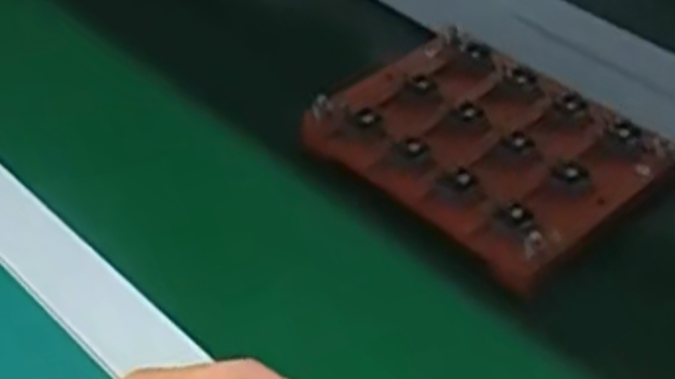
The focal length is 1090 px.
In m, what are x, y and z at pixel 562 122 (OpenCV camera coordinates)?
(0.135, -0.040, 0.656)

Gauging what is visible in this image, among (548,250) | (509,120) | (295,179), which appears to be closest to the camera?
(548,250)

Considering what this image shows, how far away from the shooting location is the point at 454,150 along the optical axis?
25.46 inches

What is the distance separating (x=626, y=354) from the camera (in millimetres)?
729

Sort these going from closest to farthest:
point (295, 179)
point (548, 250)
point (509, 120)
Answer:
point (548, 250)
point (509, 120)
point (295, 179)

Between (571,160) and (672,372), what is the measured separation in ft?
0.623

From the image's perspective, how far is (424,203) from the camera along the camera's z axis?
0.626 meters

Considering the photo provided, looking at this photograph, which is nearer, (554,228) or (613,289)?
(554,228)

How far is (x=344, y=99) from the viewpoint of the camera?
0.682m

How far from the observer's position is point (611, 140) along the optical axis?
2.108 ft

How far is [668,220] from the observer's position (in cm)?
66.3

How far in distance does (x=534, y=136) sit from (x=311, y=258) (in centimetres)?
41.1

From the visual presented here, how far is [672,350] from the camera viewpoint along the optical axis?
28.59 inches

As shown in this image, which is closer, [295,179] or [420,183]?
[420,183]

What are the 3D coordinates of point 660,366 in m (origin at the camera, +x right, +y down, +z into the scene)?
(0.216, 0.118, 0.732)

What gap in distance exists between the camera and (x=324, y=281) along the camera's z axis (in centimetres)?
102.4

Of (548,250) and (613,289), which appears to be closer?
(548,250)

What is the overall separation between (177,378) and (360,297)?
0.565 m

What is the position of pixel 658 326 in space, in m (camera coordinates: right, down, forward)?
(0.211, 0.090, 0.717)

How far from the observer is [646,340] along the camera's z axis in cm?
72.2

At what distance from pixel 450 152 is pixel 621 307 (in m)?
0.165

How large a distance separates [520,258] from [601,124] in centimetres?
11.6

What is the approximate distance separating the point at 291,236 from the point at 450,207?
41.8 centimetres
